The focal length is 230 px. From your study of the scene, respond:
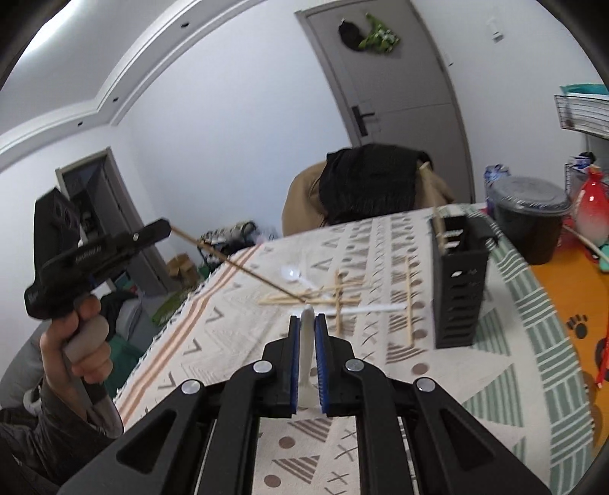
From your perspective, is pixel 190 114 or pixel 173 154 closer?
pixel 190 114

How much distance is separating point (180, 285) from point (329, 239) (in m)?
2.644

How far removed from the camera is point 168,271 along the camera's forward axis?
258.6 centimetres

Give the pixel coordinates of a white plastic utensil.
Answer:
(306, 354)

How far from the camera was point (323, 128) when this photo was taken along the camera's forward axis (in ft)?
5.011

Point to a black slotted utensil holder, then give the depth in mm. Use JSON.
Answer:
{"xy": [459, 282], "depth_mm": 168}

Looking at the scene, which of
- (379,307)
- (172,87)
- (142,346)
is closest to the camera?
(379,307)

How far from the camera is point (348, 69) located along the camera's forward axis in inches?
47.92

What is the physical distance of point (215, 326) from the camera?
0.409 metres

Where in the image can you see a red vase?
(592,206)

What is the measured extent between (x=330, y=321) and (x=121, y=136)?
3.155 meters

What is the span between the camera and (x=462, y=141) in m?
1.272

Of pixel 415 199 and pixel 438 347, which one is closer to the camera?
pixel 438 347

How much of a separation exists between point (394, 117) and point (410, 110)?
0.443ft

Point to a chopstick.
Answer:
(239, 267)

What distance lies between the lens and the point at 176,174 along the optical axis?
79.36 inches

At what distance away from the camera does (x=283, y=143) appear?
165.8 cm

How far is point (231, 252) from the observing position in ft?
6.866

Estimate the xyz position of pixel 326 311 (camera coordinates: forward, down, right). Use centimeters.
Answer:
(34.1, 7.5, 3.3)

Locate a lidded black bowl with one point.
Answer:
(529, 217)

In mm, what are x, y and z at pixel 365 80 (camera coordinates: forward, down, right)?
(1238, -1269, 432)

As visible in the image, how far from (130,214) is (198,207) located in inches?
39.72
